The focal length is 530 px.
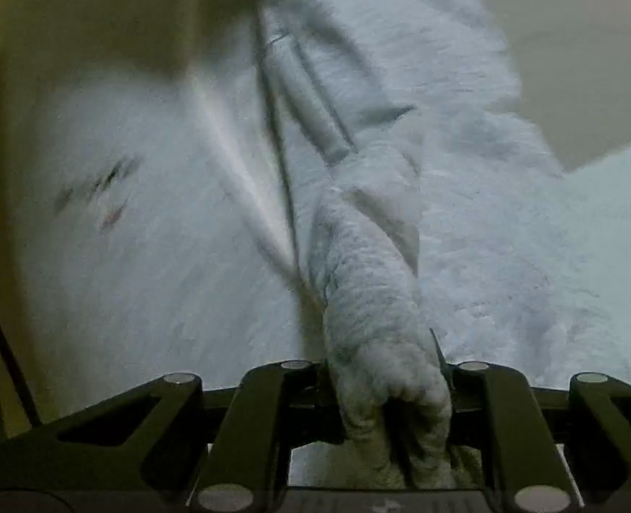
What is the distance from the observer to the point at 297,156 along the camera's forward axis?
247mm

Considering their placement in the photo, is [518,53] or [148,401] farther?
[518,53]

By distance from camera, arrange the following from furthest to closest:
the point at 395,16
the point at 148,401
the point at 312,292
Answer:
1. the point at 395,16
2. the point at 312,292
3. the point at 148,401

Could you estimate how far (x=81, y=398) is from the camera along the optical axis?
227mm

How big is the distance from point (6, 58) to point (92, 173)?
127 mm

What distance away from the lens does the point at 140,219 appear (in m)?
0.255

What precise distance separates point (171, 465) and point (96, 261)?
0.632ft

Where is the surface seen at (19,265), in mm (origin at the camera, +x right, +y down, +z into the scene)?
(-155, 7, 249)

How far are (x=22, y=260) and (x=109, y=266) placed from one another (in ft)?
0.173

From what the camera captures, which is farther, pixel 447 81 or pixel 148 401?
pixel 447 81

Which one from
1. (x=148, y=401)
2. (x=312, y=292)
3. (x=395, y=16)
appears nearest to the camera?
(x=148, y=401)

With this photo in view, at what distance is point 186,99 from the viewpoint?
27.8 centimetres

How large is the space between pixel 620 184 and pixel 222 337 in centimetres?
22.1

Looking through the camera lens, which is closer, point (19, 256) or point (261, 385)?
point (261, 385)

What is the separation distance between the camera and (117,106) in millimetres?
278

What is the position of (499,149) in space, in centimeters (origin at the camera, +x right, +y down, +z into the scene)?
(8.7, -5.1, 24.1)

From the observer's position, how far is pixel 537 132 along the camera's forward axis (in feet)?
0.868

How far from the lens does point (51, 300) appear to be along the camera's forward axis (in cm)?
24.2

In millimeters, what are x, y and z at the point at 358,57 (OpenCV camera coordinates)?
(20, -97, 250)

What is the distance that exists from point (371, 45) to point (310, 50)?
31mm

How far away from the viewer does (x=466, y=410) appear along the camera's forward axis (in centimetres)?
9.6

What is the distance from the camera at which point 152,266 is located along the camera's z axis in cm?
24.6

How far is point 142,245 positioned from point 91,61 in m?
0.128
